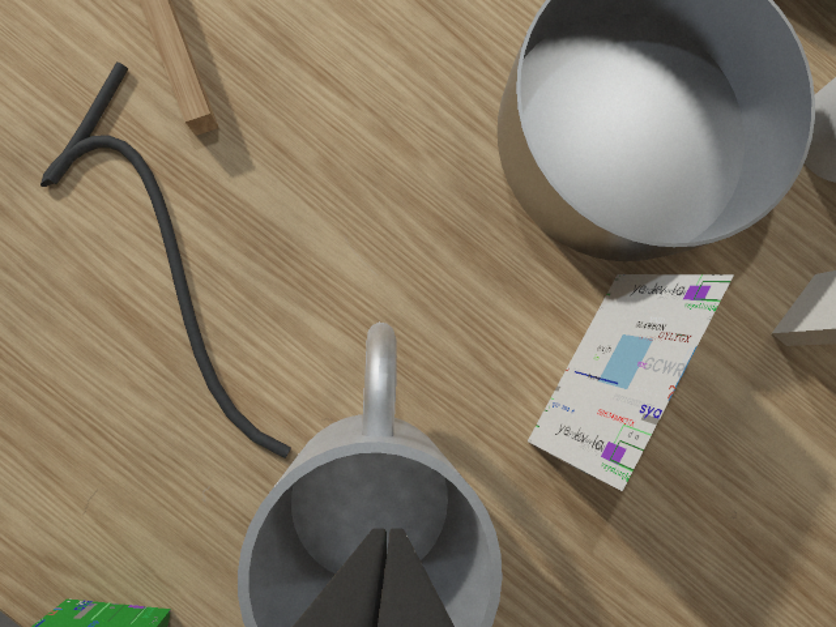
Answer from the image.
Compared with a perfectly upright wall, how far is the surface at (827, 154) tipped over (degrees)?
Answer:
7
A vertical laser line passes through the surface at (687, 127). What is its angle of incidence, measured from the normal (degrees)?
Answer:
0
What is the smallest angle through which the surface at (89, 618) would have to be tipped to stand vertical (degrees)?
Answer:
0
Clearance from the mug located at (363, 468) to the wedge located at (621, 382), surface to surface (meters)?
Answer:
0.037
